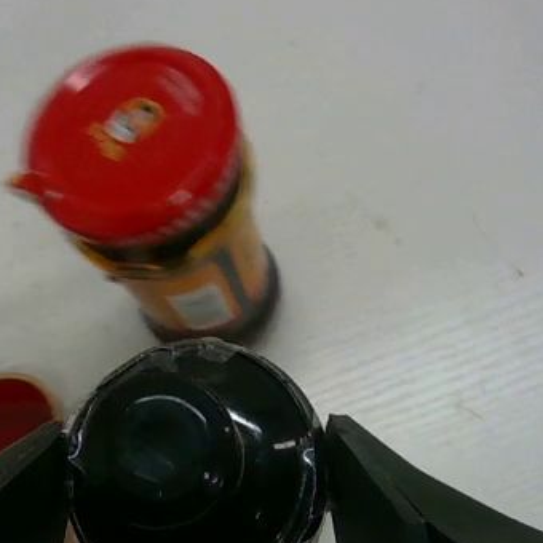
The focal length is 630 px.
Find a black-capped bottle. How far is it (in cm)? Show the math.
Position in the image: (197, 481)
Edge pixels: (69, 482), (322, 468)
Span in pixels = sqrt((322 - 69)^2 + (482 - 468)^2) = 253 px
Real span ≈ 5.3 cm
Distance = focal length * real span / span in pixels = 630 * 5.3 / 253 = 13.2 cm
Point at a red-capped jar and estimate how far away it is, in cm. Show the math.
Position in the image: (138, 154)
Edge pixels: (97, 264), (239, 127)
Span in pixels = sqrt((239 - 97)^2 + (264 - 127)^2) = 197 px
Real span ≈ 5.9 cm
Distance = focal length * real span / span in pixels = 630 * 5.9 / 197 = 18.9 cm
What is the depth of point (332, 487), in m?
0.139
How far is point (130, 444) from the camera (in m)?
0.122
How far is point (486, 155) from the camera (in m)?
0.304
